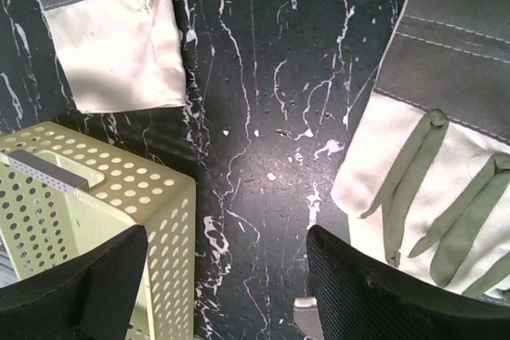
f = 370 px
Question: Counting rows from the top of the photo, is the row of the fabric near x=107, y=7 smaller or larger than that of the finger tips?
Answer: smaller

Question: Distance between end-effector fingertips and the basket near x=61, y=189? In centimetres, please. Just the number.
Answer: 18.5

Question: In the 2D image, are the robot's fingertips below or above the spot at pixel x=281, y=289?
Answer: above

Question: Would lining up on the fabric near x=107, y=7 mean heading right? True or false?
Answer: false

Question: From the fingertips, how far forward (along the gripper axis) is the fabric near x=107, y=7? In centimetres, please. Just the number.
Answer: 19.2

